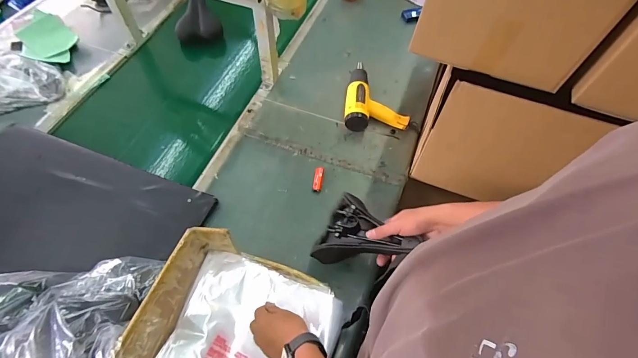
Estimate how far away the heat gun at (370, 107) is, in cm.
105.4
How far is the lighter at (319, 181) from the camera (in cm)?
92.7
